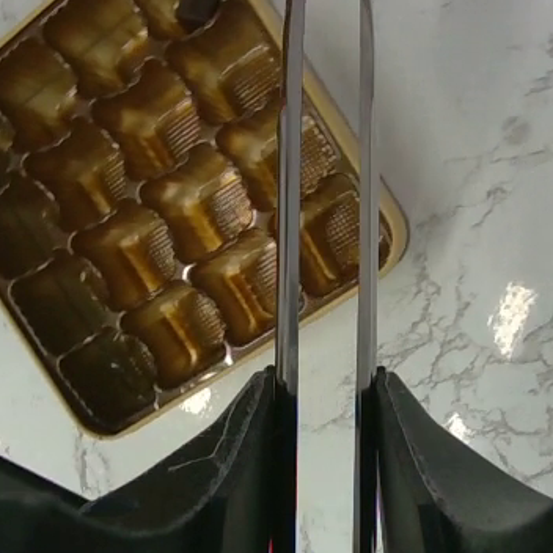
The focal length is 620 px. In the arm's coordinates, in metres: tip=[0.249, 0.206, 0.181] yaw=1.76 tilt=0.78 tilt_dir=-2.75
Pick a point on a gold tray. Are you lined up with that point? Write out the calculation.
Gold tray: pixel (96, 157)
Where the gripper would land, going straight down: (393, 305)
Offset right in the picture ≈ -0.141 m
Offset up in the picture ≈ 0.074 m
Picture right, in the arm's axes = (cos(yaw), sin(yaw)) = (cos(1.76), sin(1.76)) = (-0.188, 0.982)
Picture up, in the arm's axes = (-sin(yaw), cos(yaw)) = (-0.982, -0.188)
Move = offset right × picture right + offset up × picture up = -0.141 × (-0.188, 0.982) + 0.074 × (-0.982, -0.188) = (-0.046, -0.152) m
Goal = tip + move = (0.249, 0.206) + (-0.046, -0.152) = (0.203, 0.054) m
Length of the move = √((-0.046)² + (-0.152)²) = 0.159 m
Lined up (within 0.02 m)? 0.159 ≥ 0.02, so no
